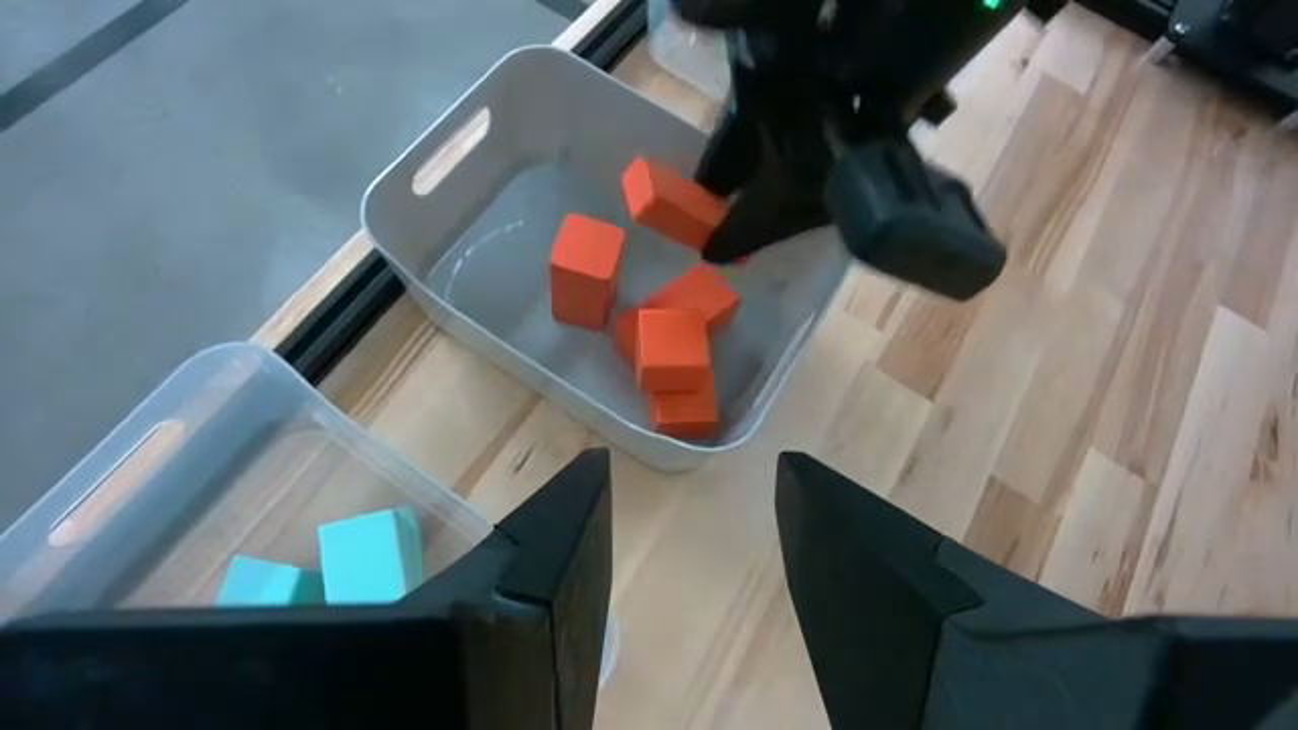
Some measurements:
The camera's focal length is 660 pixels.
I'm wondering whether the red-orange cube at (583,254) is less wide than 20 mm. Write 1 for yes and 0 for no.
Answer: 0
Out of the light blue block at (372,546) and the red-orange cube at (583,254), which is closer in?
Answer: The light blue block
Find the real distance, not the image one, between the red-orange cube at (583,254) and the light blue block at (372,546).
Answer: Approximately 152 mm
